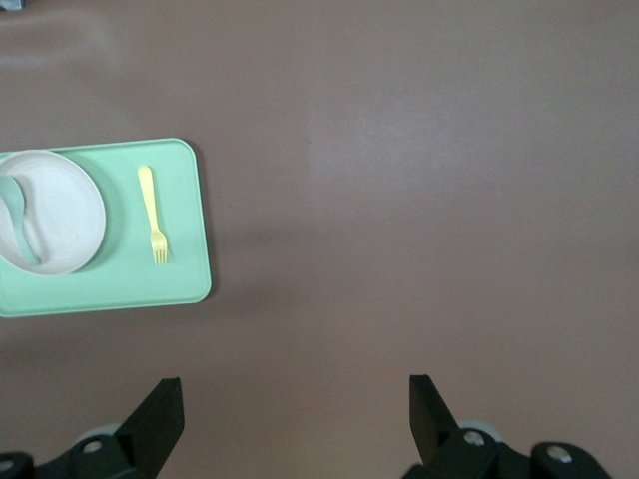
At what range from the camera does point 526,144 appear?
23.62 inches

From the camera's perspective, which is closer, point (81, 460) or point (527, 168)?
point (81, 460)

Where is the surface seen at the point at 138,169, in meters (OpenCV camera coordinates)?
(-0.291, -0.114, 0.609)

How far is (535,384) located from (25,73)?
0.970 metres

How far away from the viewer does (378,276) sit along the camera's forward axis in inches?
24.92

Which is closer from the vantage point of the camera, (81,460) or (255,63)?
(81,460)

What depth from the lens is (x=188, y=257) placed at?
0.629 metres

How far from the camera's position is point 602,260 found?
2.051 ft

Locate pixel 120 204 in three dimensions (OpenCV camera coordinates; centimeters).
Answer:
(-32.4, -6.0, 61.8)

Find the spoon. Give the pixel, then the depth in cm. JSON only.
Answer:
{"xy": [19, 215], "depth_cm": 60.3}

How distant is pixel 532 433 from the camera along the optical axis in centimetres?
67.0

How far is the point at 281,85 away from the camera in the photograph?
592 mm

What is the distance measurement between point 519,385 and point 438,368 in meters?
0.144

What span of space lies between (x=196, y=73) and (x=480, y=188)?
478 millimetres

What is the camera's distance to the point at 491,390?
659mm

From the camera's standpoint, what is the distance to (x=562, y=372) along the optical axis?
0.653 metres

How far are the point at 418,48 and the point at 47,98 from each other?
0.580 metres
